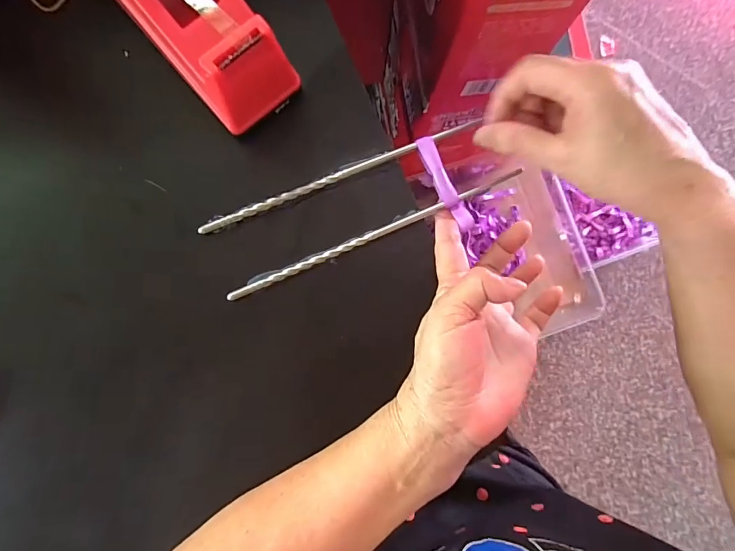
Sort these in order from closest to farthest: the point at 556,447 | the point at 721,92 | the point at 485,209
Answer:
the point at 485,209 < the point at 556,447 < the point at 721,92

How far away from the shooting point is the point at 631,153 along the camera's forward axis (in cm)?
21.9

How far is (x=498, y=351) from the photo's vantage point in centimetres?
25.8

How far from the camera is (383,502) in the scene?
0.760ft

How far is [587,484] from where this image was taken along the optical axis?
104.2cm

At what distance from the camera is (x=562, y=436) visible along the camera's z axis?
1.045 metres

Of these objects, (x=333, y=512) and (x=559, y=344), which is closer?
(x=333, y=512)

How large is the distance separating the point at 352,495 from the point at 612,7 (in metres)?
1.527

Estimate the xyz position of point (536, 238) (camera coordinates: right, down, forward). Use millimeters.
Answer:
(322, -70, 794)

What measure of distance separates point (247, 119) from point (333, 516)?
0.249 m

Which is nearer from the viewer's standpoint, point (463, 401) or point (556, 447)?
point (463, 401)

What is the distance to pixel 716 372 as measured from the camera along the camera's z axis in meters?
0.274

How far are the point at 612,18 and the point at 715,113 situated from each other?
404mm

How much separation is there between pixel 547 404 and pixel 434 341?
0.967 metres

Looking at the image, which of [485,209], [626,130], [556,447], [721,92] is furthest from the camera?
[721,92]

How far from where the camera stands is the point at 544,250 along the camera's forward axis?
2.608ft

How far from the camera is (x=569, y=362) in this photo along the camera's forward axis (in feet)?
3.513

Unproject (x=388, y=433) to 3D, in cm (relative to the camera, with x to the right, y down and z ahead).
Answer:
(1.2, 8.9, 23.7)

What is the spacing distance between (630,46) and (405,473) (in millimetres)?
1419

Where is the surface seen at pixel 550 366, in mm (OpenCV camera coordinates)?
(468, 232, 1064)

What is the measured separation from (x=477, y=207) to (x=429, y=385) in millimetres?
610

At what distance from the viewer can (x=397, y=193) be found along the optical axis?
302 mm

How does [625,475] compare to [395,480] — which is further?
[625,475]
